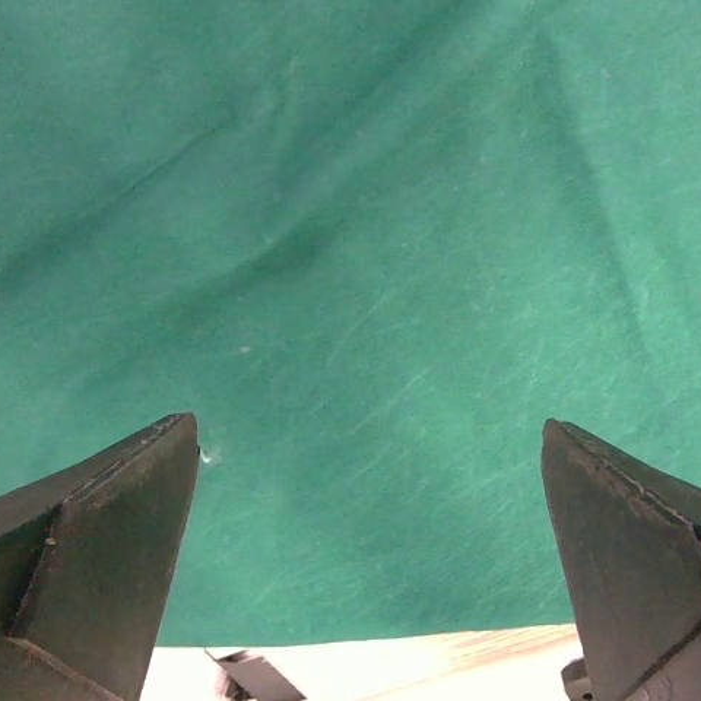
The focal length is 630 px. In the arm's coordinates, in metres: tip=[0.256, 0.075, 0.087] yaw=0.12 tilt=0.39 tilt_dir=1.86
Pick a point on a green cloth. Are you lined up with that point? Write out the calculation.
Green cloth: at (380, 230)
Where the gripper would land: (385, 305)
Offset right in the image ≈ -0.002 m
Offset up in the image ≈ 0.026 m
Image right, in the arm's axes = (cos(yaw), sin(yaw)) = (cos(0.12), sin(0.12)) = (0.993, 0.120)
Image up, in the arm's axes = (-sin(yaw), cos(yaw)) = (-0.120, 0.993)
Move = offset right × image right + offset up × image up = -0.002 × (0.993, 0.120) + 0.026 × (-0.120, 0.993) = (-0.005, 0.026) m
Goal = tip + move = (0.256, 0.075) + (-0.005, 0.026) = (0.251, 0.101) m
Length of the move = √((-0.005)² + 0.026²) = 0.026 m
Lined up (within 0.02 m)? 0.026 ≥ 0.02, so no
